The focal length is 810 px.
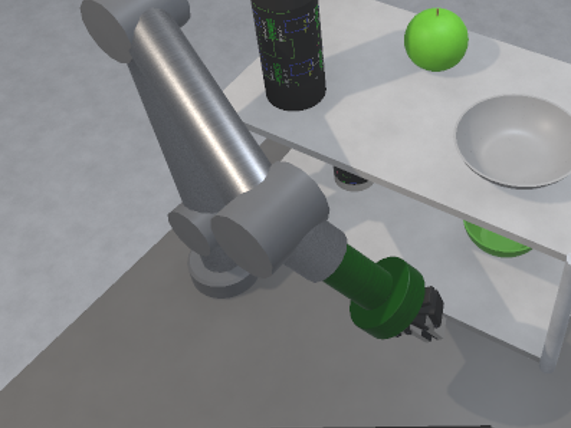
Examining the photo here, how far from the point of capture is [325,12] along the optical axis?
1119 millimetres

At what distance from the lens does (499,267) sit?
1.065m

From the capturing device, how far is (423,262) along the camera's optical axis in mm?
1085

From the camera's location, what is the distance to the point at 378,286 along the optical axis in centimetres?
76.8

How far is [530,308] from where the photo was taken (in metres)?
1.020

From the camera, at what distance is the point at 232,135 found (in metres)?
0.734

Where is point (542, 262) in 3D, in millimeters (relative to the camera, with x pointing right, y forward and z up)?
(347, 1062, -66)

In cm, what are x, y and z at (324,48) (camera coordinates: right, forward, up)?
(5.2, 106.8, 22.1)

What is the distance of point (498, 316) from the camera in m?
1.017

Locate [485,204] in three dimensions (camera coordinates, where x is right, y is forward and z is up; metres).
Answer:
(0.219, 0.868, 0.010)

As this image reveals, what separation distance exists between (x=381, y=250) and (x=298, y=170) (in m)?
0.418

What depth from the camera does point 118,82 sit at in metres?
2.349

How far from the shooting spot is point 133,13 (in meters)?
0.787

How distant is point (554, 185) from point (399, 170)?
0.176 m
